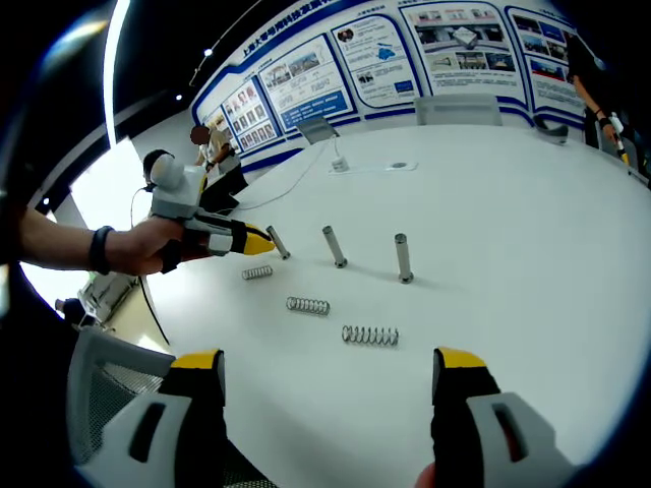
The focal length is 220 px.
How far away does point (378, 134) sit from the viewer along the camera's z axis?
86.5 centimetres

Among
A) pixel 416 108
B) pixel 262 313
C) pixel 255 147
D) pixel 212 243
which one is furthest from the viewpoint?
pixel 255 147

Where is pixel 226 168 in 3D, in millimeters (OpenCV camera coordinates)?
(-1218, -983, 2176)

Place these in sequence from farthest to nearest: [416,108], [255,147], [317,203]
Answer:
1. [255,147]
2. [416,108]
3. [317,203]

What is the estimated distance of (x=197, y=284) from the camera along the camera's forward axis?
0.378 metres

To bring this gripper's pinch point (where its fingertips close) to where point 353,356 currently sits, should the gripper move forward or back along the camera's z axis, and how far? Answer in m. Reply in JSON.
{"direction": "forward", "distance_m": 0.051}

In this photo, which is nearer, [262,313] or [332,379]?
[332,379]

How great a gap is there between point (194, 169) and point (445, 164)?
49.0cm

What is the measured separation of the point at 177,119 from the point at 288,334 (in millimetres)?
5283

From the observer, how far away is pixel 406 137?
696 millimetres

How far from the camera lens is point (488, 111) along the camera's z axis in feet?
1.949

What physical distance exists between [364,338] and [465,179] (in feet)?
1.171

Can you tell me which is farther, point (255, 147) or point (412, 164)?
point (255, 147)

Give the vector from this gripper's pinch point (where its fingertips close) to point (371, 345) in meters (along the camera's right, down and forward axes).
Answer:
(0.034, 0.023, 0.054)

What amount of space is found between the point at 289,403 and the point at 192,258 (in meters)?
0.230

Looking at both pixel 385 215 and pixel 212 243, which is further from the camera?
pixel 385 215

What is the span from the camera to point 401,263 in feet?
0.681

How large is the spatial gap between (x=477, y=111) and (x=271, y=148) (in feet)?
9.778

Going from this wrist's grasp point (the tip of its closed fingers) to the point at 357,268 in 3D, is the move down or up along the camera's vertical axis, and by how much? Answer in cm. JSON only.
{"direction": "up", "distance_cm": 4.0}

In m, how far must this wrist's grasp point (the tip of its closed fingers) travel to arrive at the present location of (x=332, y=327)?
0.085

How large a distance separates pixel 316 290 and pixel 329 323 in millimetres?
55

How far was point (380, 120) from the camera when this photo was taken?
190.0 cm

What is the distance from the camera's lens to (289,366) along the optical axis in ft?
0.613

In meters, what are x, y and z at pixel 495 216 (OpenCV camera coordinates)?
(0.241, -0.052, 0.240)

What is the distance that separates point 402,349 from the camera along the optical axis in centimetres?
16.6

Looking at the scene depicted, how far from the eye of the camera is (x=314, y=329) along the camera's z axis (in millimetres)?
214

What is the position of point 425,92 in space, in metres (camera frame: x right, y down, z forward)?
(0.891, -1.486, 1.429)
